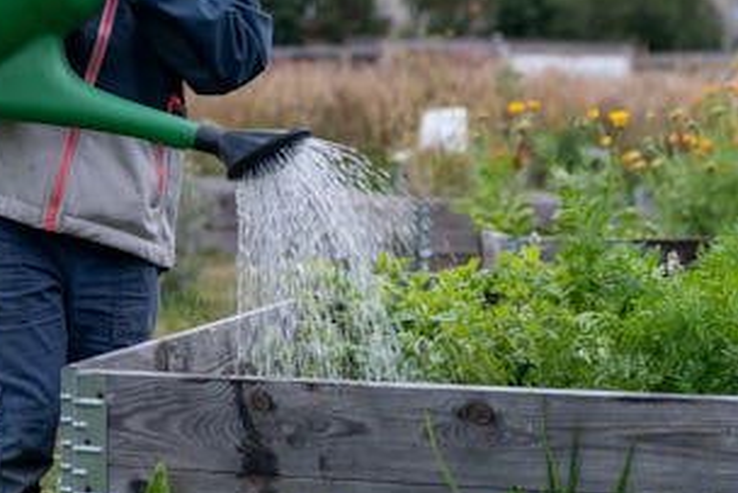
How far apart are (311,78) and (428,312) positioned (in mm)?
8303

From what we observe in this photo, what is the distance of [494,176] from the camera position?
4.22 m

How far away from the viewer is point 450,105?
385 inches

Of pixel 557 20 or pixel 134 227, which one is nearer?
pixel 134 227

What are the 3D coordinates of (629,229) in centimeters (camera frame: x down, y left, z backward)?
(-4, -64, -402)

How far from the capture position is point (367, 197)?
2528 mm

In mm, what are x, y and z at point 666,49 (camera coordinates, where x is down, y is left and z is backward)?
(-7124, -10707, -58588)

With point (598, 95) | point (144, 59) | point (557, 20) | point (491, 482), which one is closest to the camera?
point (491, 482)

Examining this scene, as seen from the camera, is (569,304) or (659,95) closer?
(569,304)

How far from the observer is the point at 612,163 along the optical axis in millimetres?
4011

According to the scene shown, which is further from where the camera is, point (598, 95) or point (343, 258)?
point (598, 95)

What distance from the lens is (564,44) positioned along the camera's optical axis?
51670 millimetres

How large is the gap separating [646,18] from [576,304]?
57078mm

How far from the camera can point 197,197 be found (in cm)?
720

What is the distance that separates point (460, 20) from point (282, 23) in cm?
773

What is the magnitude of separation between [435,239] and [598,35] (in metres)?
53.3

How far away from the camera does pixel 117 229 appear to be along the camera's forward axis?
2474 millimetres

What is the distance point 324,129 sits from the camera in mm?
10122

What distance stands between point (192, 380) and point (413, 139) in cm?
714

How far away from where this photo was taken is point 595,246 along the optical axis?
2.86 meters

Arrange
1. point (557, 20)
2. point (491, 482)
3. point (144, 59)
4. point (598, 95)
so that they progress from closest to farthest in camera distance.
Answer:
point (491, 482), point (144, 59), point (598, 95), point (557, 20)

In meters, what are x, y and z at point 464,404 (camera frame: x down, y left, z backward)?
(0.20, -0.12, -2.10)

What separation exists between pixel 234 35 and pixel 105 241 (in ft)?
1.24
